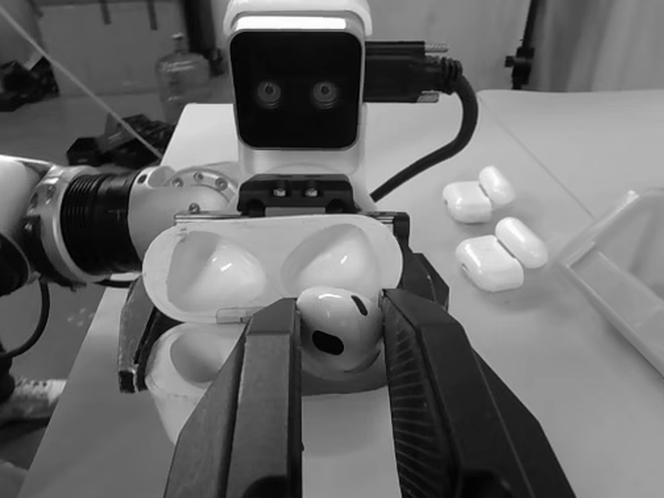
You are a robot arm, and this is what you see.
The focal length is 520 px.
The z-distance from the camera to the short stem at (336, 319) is 9.7 centimetres.
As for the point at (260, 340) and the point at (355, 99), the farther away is the point at (355, 99).
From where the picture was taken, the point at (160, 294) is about 11.6 centimetres away.
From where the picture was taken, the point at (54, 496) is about 24.3 centimetres away.
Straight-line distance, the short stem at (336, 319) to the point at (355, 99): 8.7 centimetres.
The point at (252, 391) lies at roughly 6.6 centimetres from the camera.
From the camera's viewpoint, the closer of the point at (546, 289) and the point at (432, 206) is the point at (546, 289).
